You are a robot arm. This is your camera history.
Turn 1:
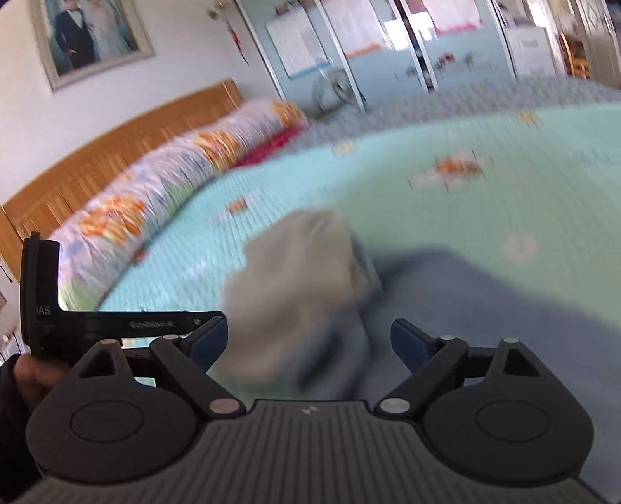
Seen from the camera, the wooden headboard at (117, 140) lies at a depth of 109.2 cm.
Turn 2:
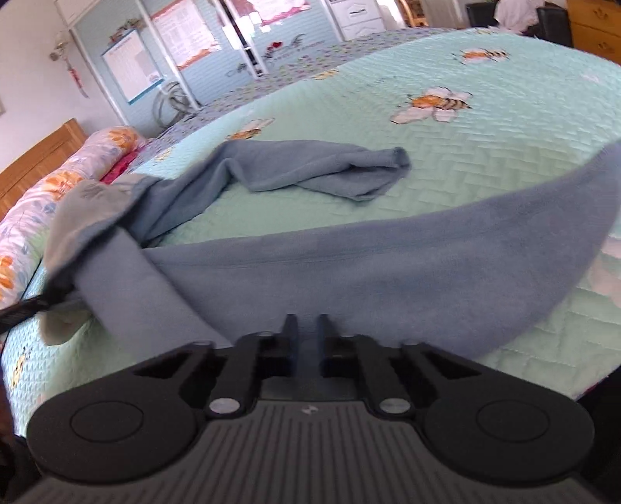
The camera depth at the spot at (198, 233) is 30.7 cm.
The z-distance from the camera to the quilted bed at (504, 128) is 23.0 cm.
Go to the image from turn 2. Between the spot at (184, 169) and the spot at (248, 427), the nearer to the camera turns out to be the spot at (248, 427).
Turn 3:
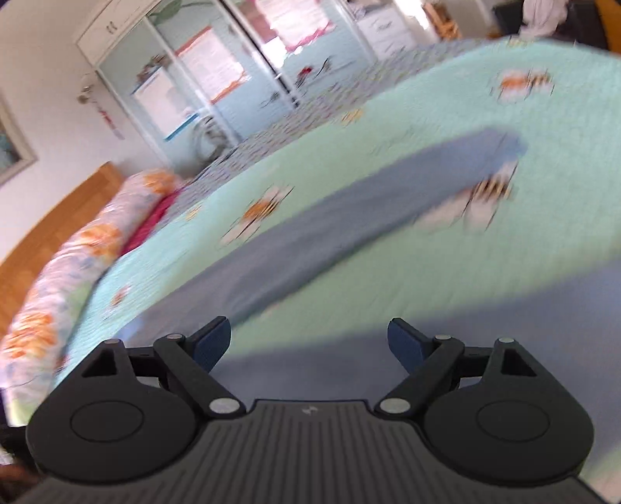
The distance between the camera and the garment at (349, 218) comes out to 32.8 cm.
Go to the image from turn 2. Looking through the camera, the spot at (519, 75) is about 31.5 cm away.
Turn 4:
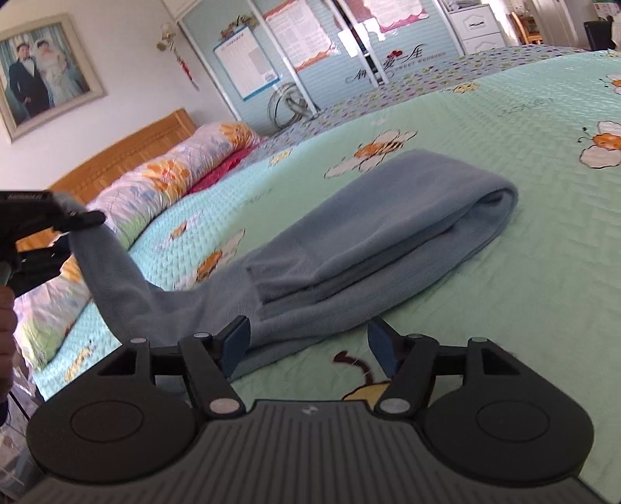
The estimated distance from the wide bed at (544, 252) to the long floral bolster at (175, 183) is 121.7 cm.
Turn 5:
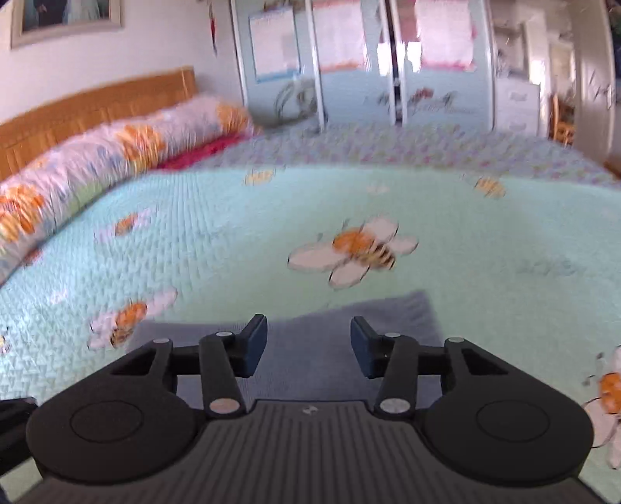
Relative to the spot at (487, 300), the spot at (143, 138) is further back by 60.3 cm.
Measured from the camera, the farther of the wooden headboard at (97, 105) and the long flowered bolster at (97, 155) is the wooden headboard.
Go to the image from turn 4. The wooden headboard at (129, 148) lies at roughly 132.0 cm from the camera.
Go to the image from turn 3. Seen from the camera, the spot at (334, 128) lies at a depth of 63.6 cm.
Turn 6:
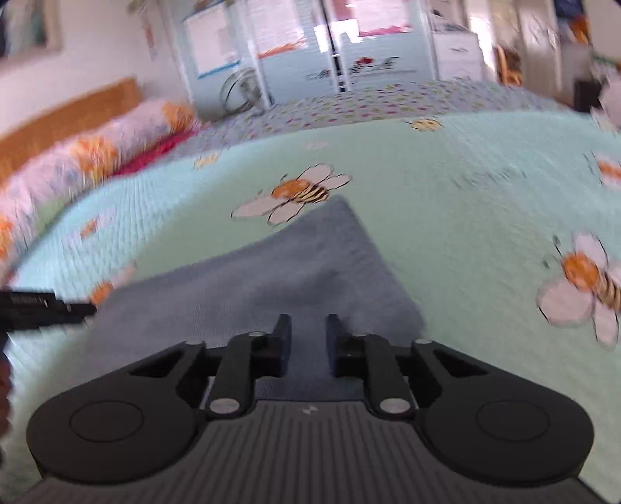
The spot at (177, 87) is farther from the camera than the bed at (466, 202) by 168.8 cm.
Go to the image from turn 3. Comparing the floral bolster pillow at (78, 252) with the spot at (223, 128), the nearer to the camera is the floral bolster pillow at (78, 252).
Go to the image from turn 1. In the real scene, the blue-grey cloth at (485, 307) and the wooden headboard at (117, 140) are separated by 152.9 cm, point to point.
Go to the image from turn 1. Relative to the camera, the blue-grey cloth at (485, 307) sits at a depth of 25.2 cm.
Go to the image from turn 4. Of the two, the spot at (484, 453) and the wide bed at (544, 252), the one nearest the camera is the spot at (484, 453).
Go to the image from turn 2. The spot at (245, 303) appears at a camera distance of 16.8 cm.
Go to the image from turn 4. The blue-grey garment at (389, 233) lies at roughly 18.6 cm from the camera.
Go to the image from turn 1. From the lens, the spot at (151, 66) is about 135.3 cm away.
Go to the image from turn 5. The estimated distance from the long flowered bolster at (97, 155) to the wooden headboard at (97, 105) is 57.7 cm.
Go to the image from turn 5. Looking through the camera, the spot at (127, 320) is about 32.7 cm away.
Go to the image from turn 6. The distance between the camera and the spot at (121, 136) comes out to 92.9 cm.
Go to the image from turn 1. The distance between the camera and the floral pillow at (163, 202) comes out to 86.4 cm.
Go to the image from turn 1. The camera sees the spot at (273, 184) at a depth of 96.6 cm.
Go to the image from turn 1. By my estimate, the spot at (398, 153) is 73.4 cm from the camera.
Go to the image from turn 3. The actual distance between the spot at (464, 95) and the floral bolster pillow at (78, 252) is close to 131.8 cm.
